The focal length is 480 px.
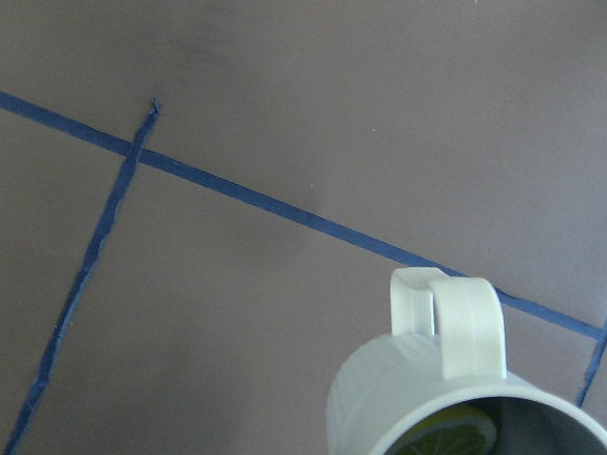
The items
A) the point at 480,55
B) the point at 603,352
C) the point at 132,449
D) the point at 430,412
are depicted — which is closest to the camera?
the point at 430,412

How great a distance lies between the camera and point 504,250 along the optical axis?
0.377 m

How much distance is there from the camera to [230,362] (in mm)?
337

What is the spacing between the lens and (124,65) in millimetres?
315

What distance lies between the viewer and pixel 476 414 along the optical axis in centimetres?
18.1

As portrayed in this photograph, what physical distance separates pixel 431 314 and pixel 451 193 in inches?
7.64

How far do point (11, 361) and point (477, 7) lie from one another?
1.341 ft

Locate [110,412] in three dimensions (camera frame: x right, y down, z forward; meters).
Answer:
(-0.130, 0.124, 0.323)

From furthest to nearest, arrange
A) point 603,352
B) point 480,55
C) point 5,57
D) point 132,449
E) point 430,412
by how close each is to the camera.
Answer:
point 603,352 → point 480,55 → point 132,449 → point 5,57 → point 430,412

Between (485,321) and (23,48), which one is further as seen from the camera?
(23,48)

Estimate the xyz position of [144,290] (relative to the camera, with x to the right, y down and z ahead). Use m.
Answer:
(-0.107, 0.042, 0.324)

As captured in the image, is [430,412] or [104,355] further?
[104,355]

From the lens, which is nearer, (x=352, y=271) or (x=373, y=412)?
(x=373, y=412)

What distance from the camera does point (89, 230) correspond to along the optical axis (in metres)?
0.315

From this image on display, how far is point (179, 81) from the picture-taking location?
1.056 ft

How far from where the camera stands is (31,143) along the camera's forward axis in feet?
1.003

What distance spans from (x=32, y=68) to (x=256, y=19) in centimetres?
14.7

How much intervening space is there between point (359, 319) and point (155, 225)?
16.0 centimetres

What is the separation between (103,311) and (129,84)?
151mm

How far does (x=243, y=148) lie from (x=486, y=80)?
0.631 feet

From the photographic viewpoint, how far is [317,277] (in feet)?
1.139

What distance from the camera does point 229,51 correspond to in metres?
0.327

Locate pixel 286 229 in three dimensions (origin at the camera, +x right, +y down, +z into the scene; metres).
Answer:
(-0.012, 0.001, 0.341)
